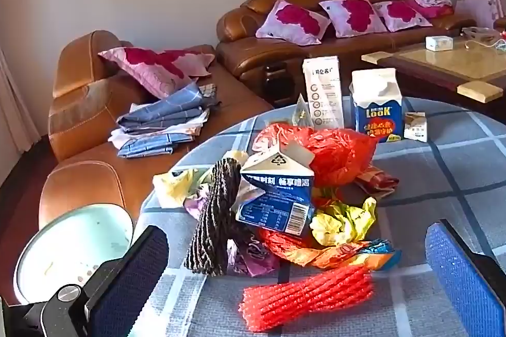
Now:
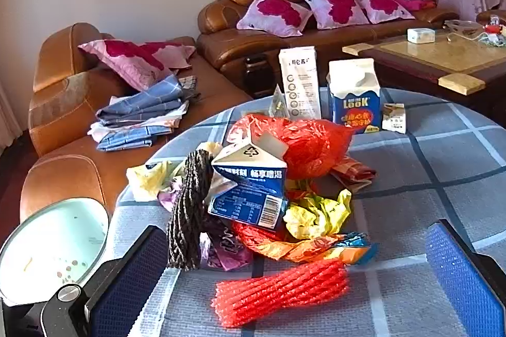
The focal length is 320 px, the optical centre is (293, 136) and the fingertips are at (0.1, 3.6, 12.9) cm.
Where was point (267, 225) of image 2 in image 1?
[294, 232]
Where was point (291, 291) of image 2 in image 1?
[318, 296]
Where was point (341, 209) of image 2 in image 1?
[366, 217]
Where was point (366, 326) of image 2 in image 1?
[389, 330]
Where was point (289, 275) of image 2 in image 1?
[316, 280]
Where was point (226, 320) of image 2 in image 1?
[253, 324]
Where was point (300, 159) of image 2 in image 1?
[326, 168]
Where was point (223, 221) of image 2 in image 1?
[250, 228]
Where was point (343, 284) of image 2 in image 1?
[368, 289]
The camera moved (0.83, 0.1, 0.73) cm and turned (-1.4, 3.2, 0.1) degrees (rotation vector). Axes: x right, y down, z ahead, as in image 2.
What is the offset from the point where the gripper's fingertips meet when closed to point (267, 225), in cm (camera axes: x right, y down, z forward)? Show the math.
Match in image 1: (294, 232)
Lens distortion: small
Without the rotation = (294, 232) rotated by (1.4, -3.2, -0.1) degrees = (276, 224)
Shift in x = 276 − 267 = 9 px, too small to triangulate
Depth ≈ 29.4 cm
Right of the camera ≈ -2.4 cm
Down from the camera ≈ 8.4 cm
Offset = (right, down, depth) − fingertips = (-2.4, 8.4, 29.4) − (0.1, 3.6, 12.9) = (-2.5, 4.8, 16.5) cm
Between the fingers? no
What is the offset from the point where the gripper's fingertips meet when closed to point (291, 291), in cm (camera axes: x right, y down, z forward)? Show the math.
Match in image 1: (318, 296)
Lens distortion: too large to triangulate
Depth ≈ 23.0 cm
Right of the camera ≈ -0.1 cm
Down from the camera ≈ 12.2 cm
Offset = (right, down, depth) − fingertips = (-0.1, 12.2, 23.0) − (0.1, 3.6, 12.9) = (-0.2, 8.6, 10.1) cm
Between the fingers? no
